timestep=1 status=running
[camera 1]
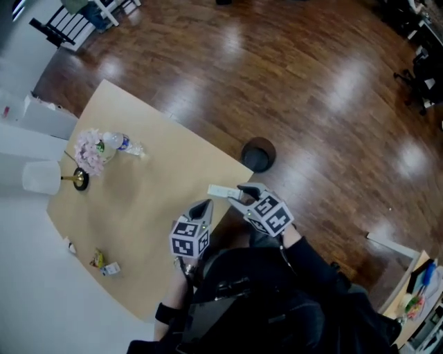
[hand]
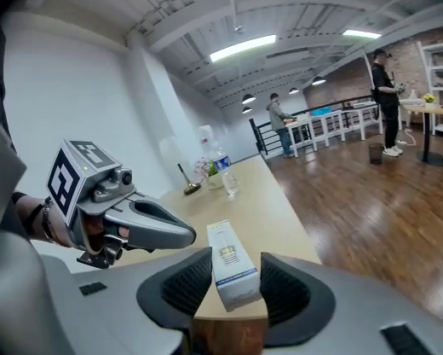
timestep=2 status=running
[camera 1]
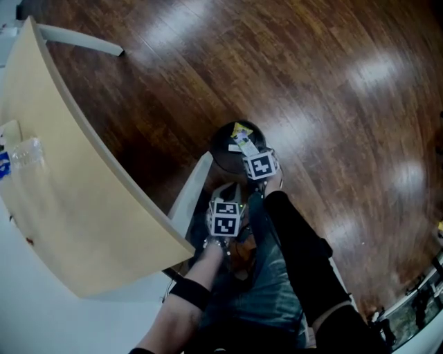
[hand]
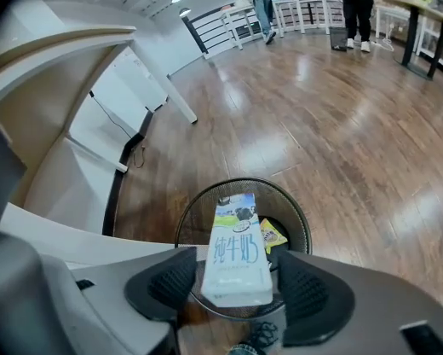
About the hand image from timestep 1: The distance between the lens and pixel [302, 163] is 2238 mm.
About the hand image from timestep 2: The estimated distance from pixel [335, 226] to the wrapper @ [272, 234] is 210 mm.
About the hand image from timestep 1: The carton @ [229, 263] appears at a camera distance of 99 mm.
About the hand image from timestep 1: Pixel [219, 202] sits 544 mm from the camera.
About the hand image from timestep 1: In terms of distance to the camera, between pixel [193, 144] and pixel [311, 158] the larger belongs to pixel [311, 158].
